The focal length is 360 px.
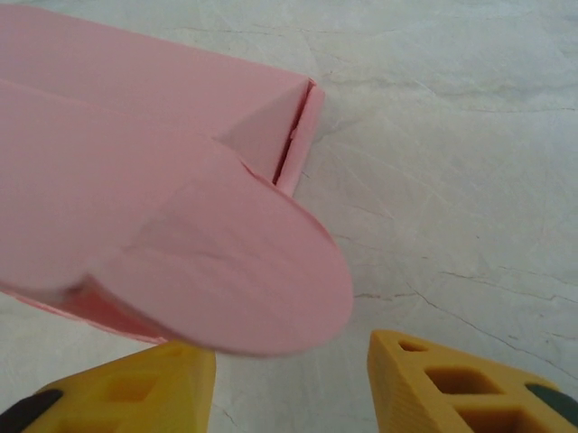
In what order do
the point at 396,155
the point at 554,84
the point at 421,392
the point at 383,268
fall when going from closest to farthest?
the point at 421,392 < the point at 383,268 < the point at 396,155 < the point at 554,84

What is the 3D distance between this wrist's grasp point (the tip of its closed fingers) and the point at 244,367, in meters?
0.06

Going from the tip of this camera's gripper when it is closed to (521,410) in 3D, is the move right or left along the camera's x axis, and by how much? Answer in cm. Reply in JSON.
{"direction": "right", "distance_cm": 3.6}

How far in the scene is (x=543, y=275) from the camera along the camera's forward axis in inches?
6.30

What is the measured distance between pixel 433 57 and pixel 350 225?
0.12 m

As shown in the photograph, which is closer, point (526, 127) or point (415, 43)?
point (526, 127)

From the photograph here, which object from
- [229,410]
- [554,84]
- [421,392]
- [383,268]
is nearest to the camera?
[421,392]

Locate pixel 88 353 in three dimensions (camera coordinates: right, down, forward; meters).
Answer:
(-0.080, 0.055, 0.143)

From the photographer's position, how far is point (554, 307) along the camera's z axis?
0.507 feet

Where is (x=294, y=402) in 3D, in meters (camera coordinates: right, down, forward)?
(0.004, 0.072, 0.138)

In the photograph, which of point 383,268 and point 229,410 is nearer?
point 229,410

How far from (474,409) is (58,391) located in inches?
2.86

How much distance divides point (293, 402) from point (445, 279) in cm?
8.5

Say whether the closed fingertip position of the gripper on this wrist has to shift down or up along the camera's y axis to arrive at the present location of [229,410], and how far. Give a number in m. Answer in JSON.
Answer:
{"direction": "down", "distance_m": 0.040}

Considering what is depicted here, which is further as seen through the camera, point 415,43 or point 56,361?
point 415,43

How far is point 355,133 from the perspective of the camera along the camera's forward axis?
0.19 metres

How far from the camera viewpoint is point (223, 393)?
5.46 inches

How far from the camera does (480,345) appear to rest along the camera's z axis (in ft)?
0.48

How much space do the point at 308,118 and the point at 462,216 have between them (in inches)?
3.59

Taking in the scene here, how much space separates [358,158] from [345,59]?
0.225 ft

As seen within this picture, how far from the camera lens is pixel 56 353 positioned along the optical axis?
0.14 m

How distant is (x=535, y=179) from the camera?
18.0cm

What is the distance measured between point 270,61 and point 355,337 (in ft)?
0.52

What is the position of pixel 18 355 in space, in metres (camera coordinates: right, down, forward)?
(-0.108, 0.056, 0.142)

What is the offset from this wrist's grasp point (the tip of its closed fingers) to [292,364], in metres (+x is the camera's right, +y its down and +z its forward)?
(0.002, 0.025, 0.051)

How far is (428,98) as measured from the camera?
199mm

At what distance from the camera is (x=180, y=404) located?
6.7 centimetres
